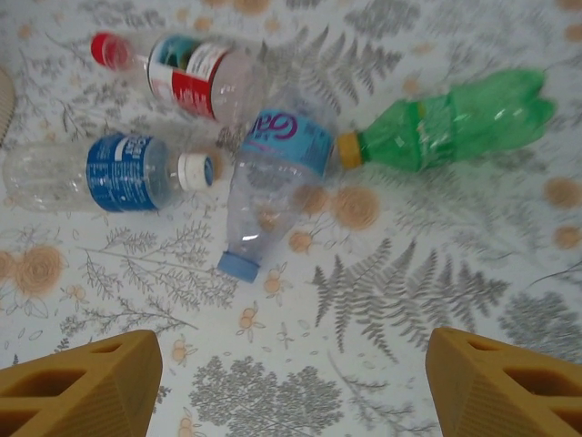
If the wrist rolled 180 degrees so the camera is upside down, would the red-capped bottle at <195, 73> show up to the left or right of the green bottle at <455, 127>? Right
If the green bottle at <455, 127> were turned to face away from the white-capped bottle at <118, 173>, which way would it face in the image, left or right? Right
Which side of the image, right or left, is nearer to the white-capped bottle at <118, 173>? Left
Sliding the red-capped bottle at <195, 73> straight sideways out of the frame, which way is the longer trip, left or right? Right
